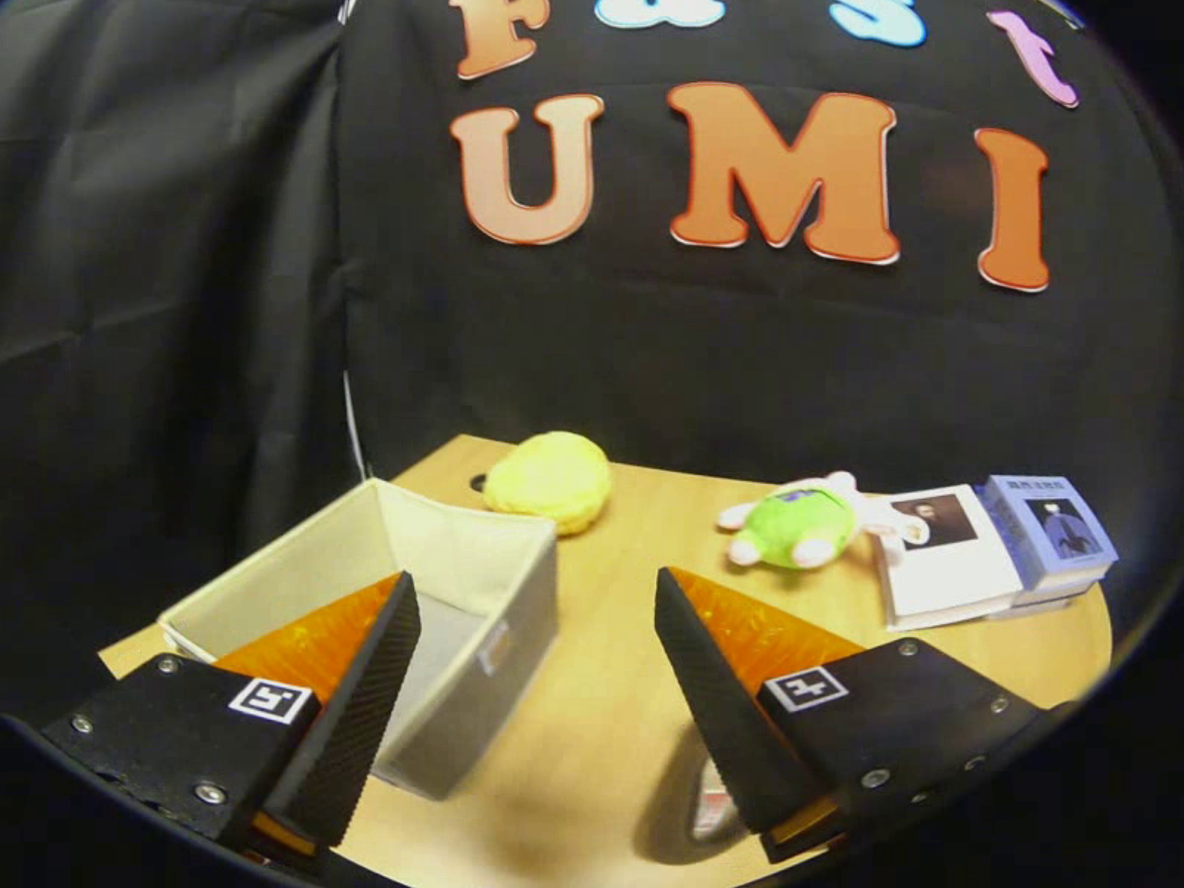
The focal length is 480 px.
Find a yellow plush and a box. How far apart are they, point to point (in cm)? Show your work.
Yellow plush: pixel (549, 481), depth ~ 57.4 cm
Box: pixel (476, 555), depth ~ 40.9 cm
Gap in the image plane ~ 8.1 cm
Depth gap = 57.4 - 40.9 = 16.5 cm
Total distance = sqrt(gap in the image plane**2 + depth gap**2) = sqrt(8.1**2 + 16.5**2) = 18.4 cm
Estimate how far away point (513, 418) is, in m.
1.001
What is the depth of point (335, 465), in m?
1.022
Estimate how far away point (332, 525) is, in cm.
38.0
